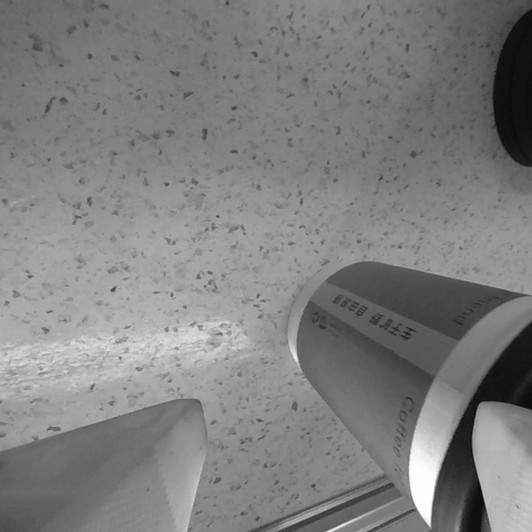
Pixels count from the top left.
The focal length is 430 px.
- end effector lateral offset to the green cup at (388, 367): 1.5 cm right
